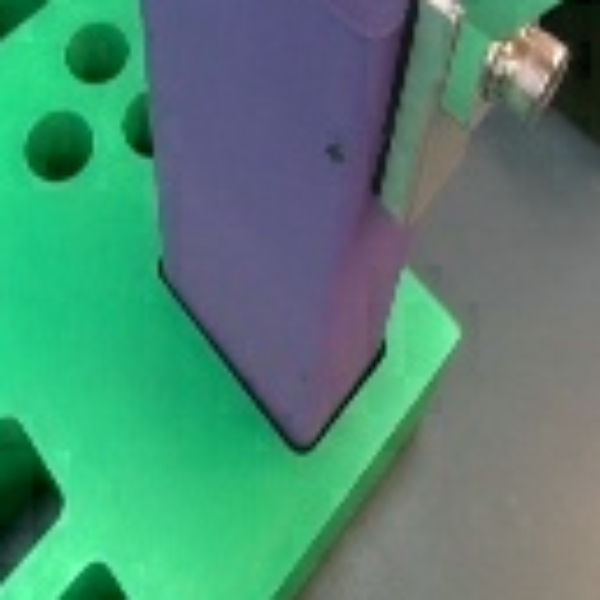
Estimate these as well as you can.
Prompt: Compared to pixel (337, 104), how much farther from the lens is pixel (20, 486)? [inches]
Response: From the viewpoint, pixel (20, 486) is farther than pixel (337, 104) by approximately 4.3 inches.

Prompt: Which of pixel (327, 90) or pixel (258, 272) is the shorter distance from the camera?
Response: In this photo, of pixel (327, 90) and pixel (258, 272), the one closer to the camera is pixel (327, 90).

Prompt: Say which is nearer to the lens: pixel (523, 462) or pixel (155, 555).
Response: Between pixel (155, 555) and pixel (523, 462), the nearer to the camera turns out to be pixel (155, 555).

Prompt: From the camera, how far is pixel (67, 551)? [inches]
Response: The depth of pixel (67, 551) is 7.5 inches.

